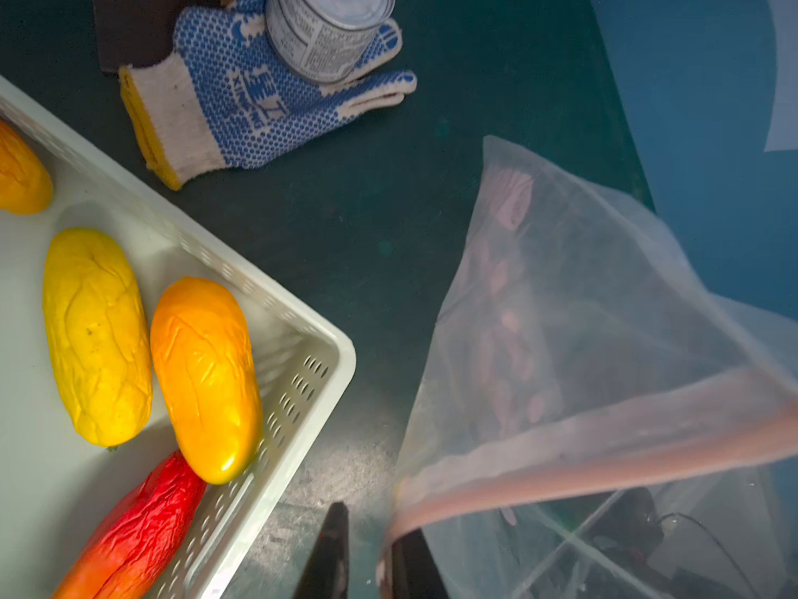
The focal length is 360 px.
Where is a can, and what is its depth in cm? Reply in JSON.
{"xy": [334, 10], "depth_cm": 21.9}
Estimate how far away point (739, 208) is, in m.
0.374
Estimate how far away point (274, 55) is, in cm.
26.0
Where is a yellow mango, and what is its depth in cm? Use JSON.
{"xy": [95, 337], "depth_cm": 20.0}
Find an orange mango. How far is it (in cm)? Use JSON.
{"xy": [206, 380], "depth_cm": 21.1}
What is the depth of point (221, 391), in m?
0.212
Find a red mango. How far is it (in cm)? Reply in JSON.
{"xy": [141, 528], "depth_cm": 20.6}
